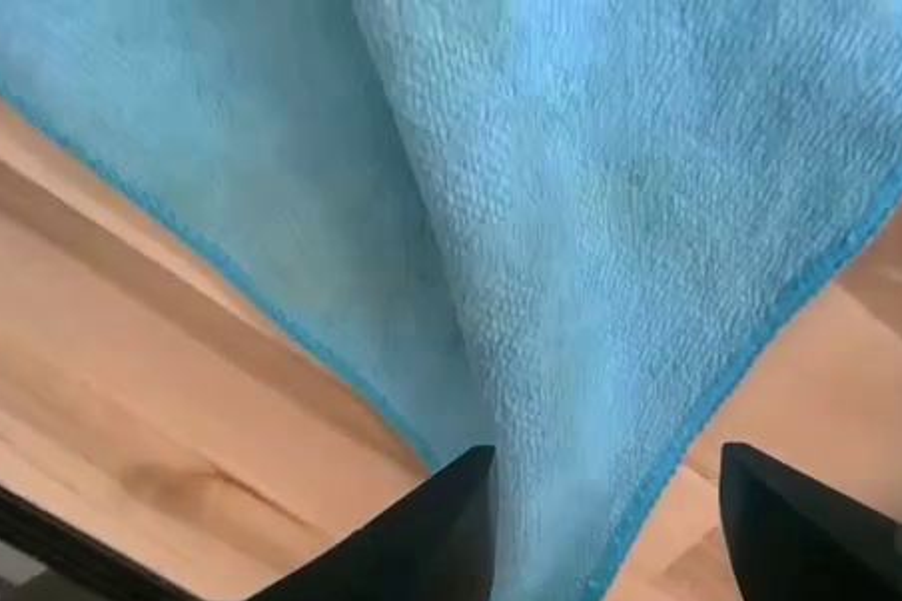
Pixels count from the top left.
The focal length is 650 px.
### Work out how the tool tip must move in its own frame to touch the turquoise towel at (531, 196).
left 14 mm; up 42 mm; forward 27 mm

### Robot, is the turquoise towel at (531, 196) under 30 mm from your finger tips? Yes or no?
no

